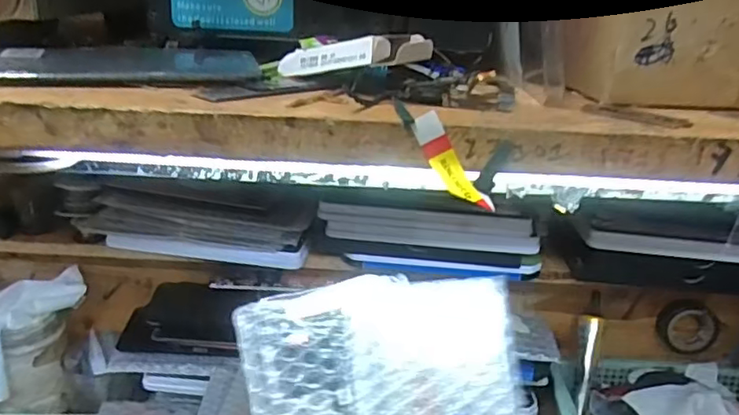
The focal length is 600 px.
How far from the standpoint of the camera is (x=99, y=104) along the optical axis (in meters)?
0.211

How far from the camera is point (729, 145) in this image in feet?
0.701

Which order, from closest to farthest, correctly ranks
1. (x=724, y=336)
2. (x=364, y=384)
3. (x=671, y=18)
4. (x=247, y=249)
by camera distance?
1. (x=671, y=18)
2. (x=364, y=384)
3. (x=247, y=249)
4. (x=724, y=336)

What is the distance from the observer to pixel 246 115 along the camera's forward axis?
21.1 centimetres

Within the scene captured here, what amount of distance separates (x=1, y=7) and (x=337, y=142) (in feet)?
0.543

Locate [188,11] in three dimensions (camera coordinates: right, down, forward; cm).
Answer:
(-9.1, -9.9, 30.1)

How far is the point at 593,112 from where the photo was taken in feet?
0.809

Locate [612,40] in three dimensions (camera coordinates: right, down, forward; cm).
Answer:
(10.2, -7.0, 25.1)

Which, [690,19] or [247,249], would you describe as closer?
[690,19]

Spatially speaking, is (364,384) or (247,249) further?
(247,249)

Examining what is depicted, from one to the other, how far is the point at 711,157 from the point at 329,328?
7.23 inches

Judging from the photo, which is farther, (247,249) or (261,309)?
(247,249)

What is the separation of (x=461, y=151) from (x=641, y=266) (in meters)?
0.362

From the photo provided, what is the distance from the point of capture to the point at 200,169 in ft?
0.934

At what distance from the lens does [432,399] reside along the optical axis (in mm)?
293

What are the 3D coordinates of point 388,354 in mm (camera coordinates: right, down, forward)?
(9, 72, 294)

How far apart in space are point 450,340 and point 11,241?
0.419 meters

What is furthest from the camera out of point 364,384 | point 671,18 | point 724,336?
point 724,336

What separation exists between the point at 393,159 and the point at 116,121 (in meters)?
0.099

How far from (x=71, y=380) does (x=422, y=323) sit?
41.6cm

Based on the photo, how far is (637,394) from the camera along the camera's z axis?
55.9cm

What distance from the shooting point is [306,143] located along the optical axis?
0.702ft

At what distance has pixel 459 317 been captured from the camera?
311 millimetres
